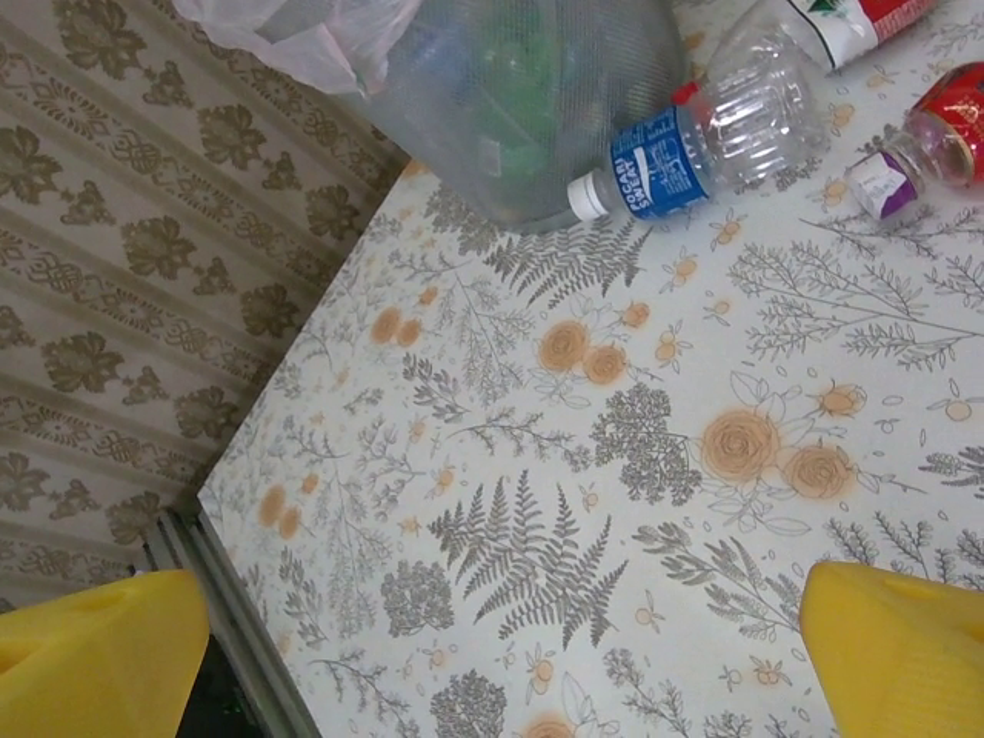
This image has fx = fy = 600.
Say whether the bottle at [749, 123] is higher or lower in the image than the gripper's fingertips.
higher

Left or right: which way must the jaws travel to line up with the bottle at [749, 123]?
right

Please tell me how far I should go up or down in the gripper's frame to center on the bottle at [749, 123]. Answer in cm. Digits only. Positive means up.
5.3

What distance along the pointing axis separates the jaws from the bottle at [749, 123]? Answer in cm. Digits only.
33.8

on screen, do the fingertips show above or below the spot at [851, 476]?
below

